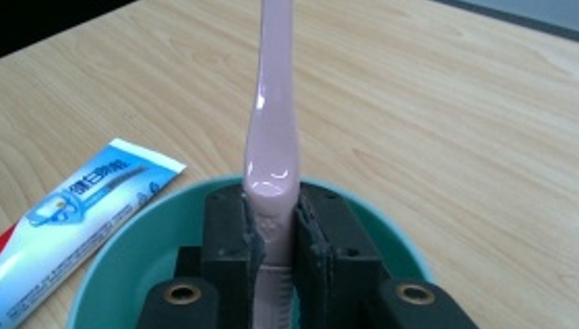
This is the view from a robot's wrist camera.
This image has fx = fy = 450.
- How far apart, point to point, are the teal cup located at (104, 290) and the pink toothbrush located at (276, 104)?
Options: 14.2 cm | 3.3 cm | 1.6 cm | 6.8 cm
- 6.8 cm
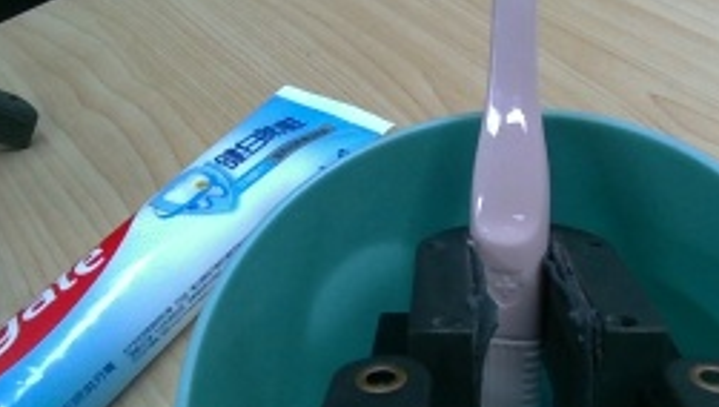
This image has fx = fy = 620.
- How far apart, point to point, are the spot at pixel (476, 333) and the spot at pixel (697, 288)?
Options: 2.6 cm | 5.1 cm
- 5.1 cm
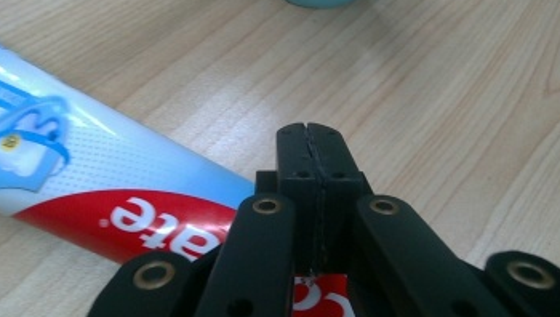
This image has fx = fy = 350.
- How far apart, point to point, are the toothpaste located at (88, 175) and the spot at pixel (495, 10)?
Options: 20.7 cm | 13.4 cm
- 20.7 cm
